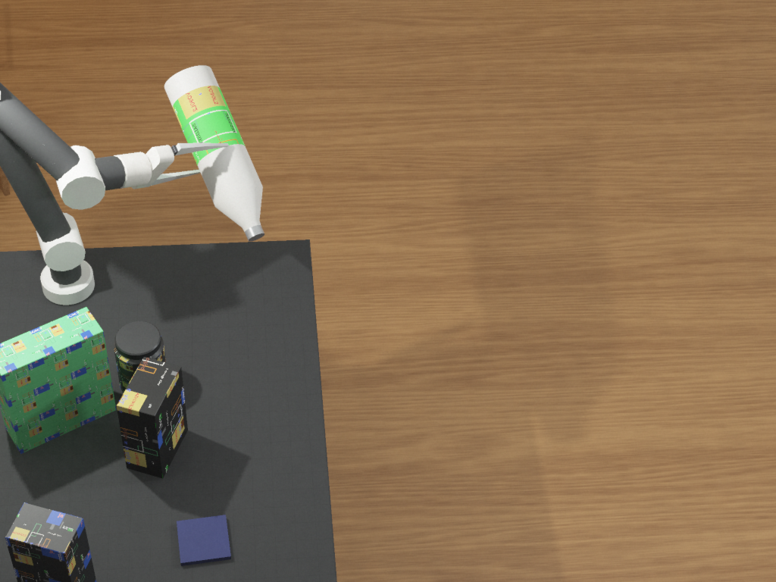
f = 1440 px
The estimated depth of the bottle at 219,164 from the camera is 2.42 m.
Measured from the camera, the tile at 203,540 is 2.20 m away.
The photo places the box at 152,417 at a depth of 2.17 m.
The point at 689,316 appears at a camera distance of 3.40 m.
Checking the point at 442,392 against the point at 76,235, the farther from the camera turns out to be the point at 442,392.
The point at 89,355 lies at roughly 2.24 m from the camera.
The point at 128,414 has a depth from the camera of 2.18 m.
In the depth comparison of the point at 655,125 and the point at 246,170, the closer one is the point at 246,170.
